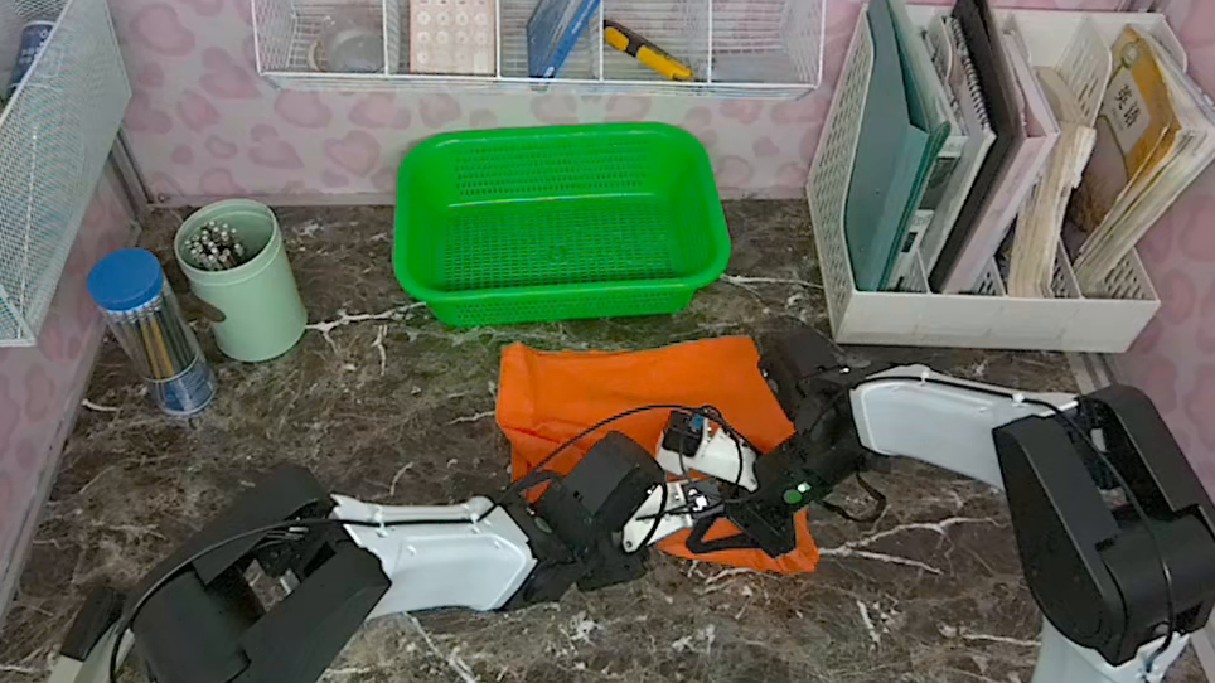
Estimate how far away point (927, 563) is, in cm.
91.7
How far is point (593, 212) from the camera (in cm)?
121.7
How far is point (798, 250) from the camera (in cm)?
118.1
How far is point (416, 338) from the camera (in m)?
1.097
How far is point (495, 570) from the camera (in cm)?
63.0
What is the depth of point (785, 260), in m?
1.164
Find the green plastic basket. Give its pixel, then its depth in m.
(512, 223), 1.208 m
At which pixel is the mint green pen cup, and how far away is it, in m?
(235, 246), 0.954 m
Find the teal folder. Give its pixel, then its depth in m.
(900, 149), 0.882 m
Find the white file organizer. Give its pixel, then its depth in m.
(928, 173), 0.883 m
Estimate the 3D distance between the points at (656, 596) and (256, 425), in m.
0.461
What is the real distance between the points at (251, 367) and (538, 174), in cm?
42.6
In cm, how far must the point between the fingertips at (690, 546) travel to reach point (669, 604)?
5.7
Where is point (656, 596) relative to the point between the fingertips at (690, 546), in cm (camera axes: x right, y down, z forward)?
-3.4, 4.6, -0.9
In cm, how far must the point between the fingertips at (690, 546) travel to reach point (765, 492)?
11.5
